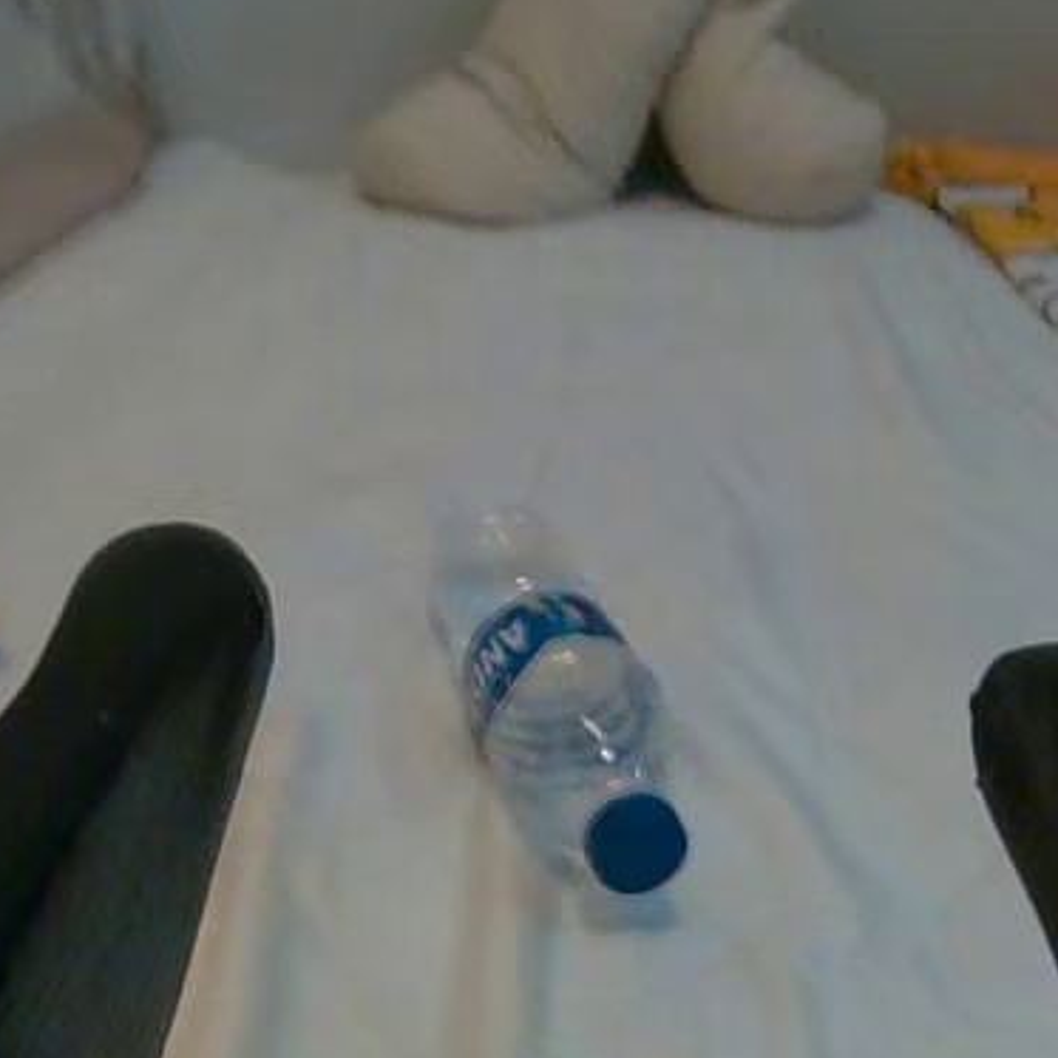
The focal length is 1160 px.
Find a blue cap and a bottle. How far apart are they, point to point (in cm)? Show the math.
Blue cap: at (633, 835), depth ≈ 34.2 cm
Bottle: at (563, 707), depth ≈ 37.3 cm
Offset in the image plane ≈ 4.0 cm
Depth offset = 37.3 - 34.2 = 3.1 cm
Distance = sqrt(offset in the image plane^2 + depth offset^2) = sqrt(4.0^2 + 3.1^2) = 5.1 cm
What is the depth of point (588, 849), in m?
0.345
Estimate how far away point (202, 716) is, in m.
0.087
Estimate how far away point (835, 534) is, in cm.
56.5
